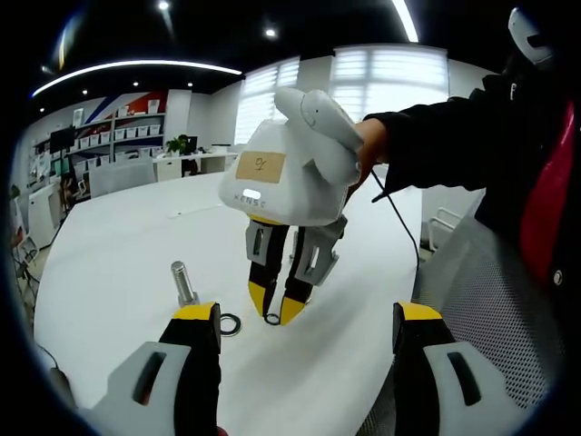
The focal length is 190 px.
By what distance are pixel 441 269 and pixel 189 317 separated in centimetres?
37.0

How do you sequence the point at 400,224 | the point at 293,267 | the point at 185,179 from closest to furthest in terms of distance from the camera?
the point at 293,267, the point at 400,224, the point at 185,179

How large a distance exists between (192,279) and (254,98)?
164.87 inches

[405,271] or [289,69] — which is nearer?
[405,271]

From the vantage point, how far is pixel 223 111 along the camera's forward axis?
13.396 feet

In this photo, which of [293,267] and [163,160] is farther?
[163,160]

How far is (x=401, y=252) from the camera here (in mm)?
419

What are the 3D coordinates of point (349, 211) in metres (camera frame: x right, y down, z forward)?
(0.174, -0.039, 0.662)

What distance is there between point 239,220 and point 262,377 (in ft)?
1.32

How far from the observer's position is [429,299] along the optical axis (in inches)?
9.81

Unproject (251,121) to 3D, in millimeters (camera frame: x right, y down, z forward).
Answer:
(-1022, -2113, 3538)

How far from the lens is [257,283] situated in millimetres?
177

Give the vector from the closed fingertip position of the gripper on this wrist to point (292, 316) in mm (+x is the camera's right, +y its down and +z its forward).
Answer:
(-11, 33, 54)

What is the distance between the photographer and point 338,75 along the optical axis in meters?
2.20

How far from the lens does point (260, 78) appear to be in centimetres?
314.4

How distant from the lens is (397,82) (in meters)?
1.75

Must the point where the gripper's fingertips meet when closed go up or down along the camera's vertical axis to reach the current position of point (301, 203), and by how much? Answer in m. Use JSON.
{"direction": "up", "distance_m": 0.067}

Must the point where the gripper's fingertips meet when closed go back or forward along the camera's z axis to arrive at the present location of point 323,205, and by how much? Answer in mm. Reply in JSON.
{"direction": "back", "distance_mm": 19}

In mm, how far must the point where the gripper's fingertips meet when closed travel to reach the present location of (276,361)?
105

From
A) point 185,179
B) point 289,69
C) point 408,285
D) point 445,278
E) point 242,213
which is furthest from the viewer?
point 289,69

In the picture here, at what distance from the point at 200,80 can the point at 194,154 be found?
3091mm

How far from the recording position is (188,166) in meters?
2.98

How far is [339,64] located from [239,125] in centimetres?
260.8

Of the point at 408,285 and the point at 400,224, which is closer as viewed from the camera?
the point at 408,285

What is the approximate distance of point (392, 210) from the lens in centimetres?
74.8

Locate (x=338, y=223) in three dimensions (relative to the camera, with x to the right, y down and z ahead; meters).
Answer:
(0.029, 0.001, 0.146)

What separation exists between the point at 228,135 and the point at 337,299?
4.77 m
